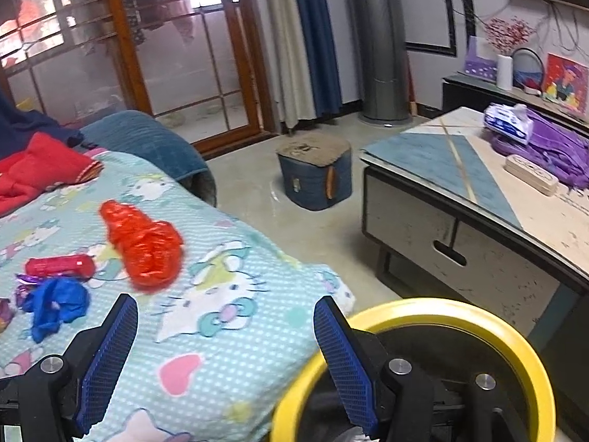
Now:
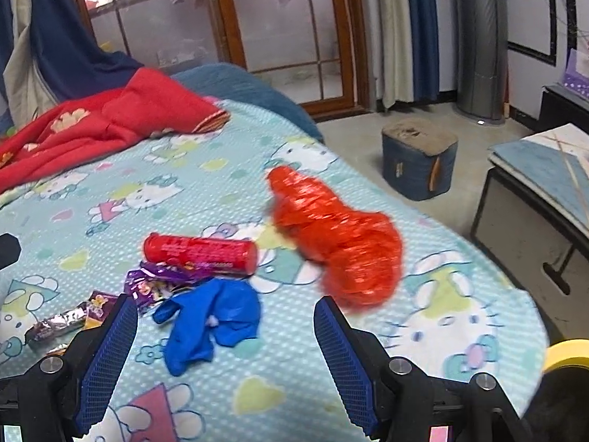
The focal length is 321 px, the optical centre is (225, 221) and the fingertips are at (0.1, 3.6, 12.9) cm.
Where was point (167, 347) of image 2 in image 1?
[33, 326]
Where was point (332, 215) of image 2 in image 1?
[133, 229]
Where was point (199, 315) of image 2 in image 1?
[42, 299]
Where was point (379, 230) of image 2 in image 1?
[155, 232]
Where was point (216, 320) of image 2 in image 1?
[57, 305]
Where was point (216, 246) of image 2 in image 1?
[63, 260]
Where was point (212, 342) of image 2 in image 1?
[60, 321]
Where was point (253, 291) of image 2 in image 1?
[81, 285]
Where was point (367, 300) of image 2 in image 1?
[147, 281]
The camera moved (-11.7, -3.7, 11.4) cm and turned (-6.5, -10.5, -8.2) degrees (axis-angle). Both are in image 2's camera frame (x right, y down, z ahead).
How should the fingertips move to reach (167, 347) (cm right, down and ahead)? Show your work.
Same point in image 1: (33, 326)
Lens distortion: too large to triangulate
Depth: about 20.4 cm
Right of the camera: about -3.9 cm
Down from the camera: about 8.6 cm
Offset = (right, down, depth) - fingertips = (-3.9, 8.6, 20.4) - (0.1, 3.6, 12.9) = (-4.0, 5.0, 7.5) cm
Would the fingertips close on that exact spot? no
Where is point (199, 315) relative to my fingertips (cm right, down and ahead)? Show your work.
Same point in image 1: (42, 299)
Lens distortion: too large to triangulate
Depth: about 19.0 cm
Right of the camera: about -1.6 cm
Down from the camera: about 5.8 cm
Offset = (right, down, depth) - fingertips = (-1.6, 5.8, 19.0) - (0.1, 3.6, 12.9) = (-1.7, 2.2, 6.1) cm
Would the fingertips close on that exact spot? no
